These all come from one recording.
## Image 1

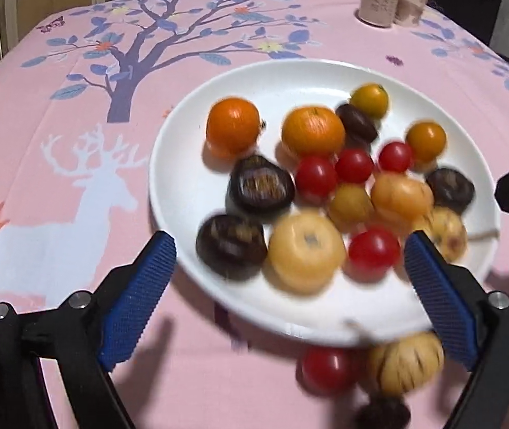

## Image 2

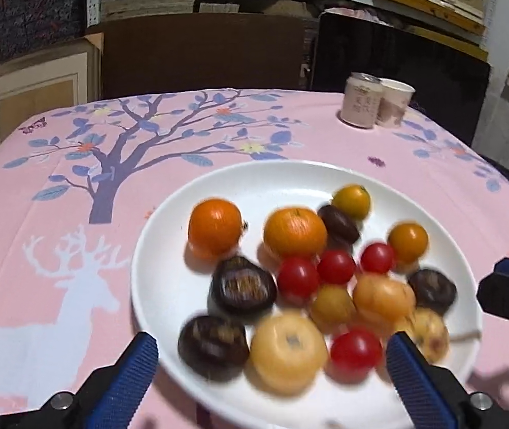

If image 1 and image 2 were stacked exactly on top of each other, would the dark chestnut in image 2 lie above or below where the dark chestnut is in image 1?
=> below
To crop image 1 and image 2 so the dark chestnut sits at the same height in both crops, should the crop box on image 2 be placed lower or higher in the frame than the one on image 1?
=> lower
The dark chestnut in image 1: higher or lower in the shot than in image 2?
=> higher
